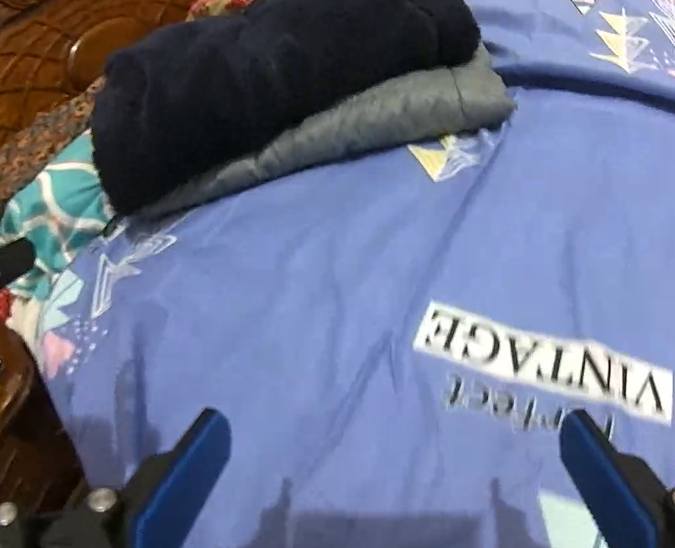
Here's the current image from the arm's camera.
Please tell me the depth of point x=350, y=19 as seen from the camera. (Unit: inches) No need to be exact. 15 inches
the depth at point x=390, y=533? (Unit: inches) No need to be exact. 7 inches
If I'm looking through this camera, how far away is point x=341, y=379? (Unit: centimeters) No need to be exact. 24 centimeters
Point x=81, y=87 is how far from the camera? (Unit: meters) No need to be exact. 0.70 meters
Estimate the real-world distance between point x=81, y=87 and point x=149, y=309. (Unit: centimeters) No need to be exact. 71 centimeters
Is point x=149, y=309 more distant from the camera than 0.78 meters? no
